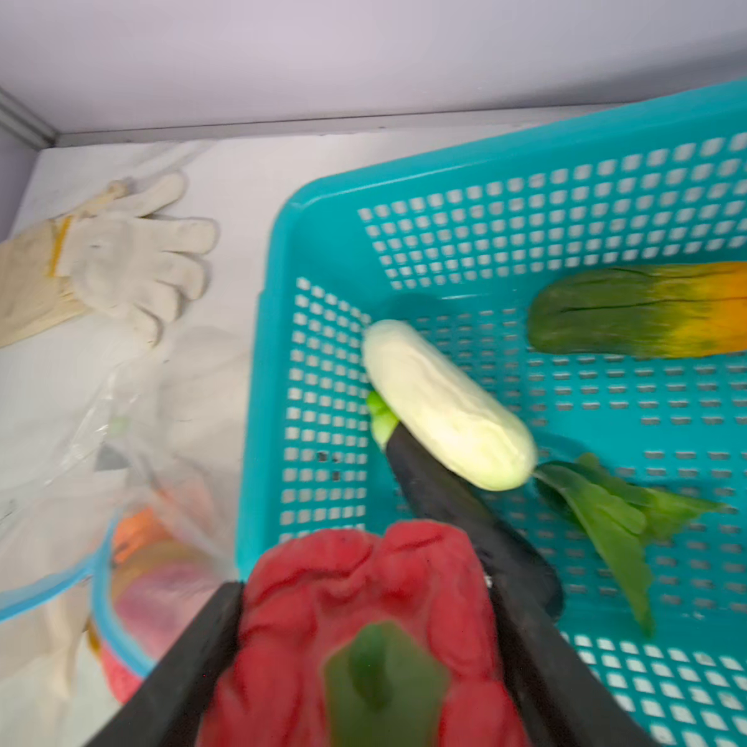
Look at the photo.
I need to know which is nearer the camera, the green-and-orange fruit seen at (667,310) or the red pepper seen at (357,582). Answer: The red pepper is closer.
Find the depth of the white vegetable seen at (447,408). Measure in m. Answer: Estimated at 0.241 m.
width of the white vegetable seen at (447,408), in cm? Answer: It's about 4.6 cm across.
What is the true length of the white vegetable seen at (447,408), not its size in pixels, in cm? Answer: I make the white vegetable seen at (447,408) about 12.5 cm.
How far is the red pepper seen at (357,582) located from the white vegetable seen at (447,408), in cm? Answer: Around 16.8 cm.
